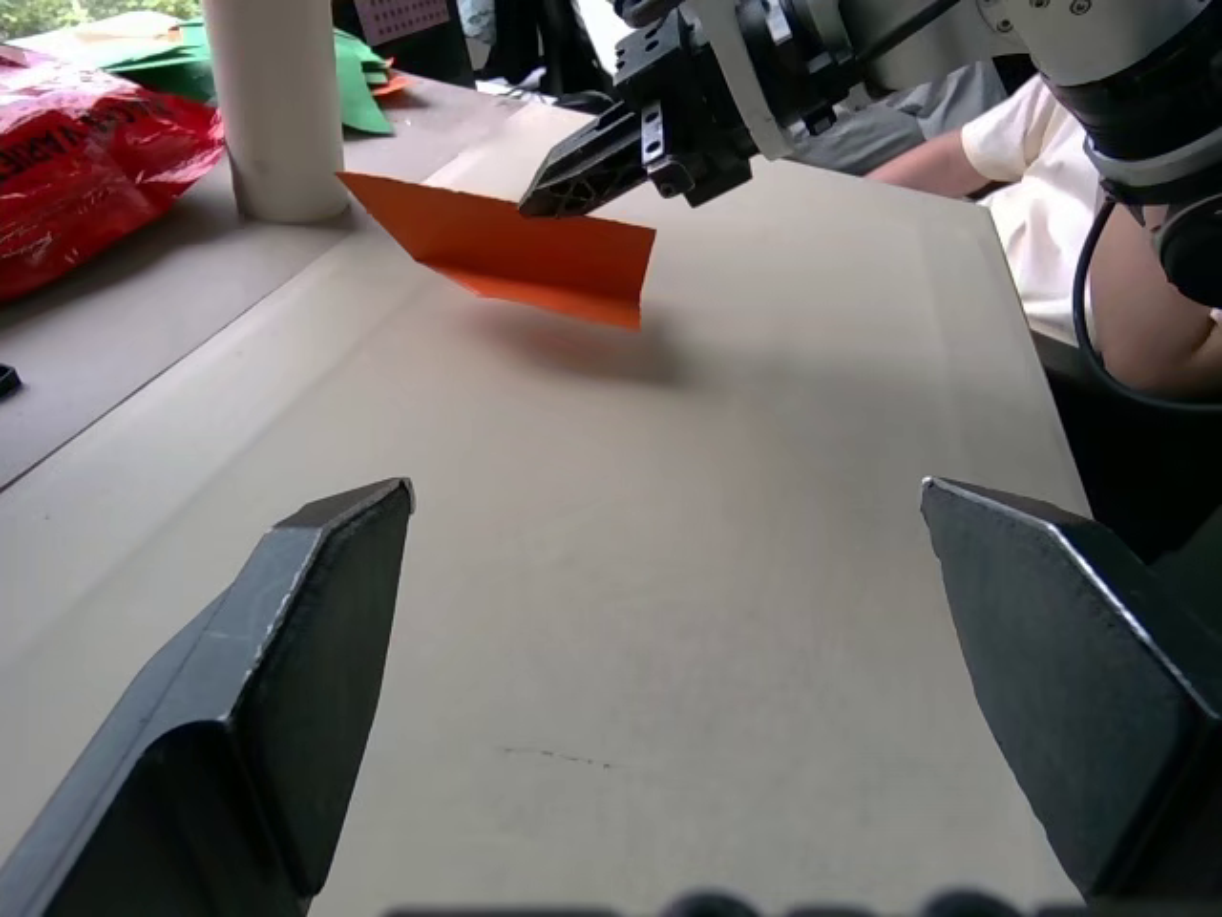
<question>How long is the paper at <579, 266> physically? (in centimetres)</question>
<answer>13.0</answer>
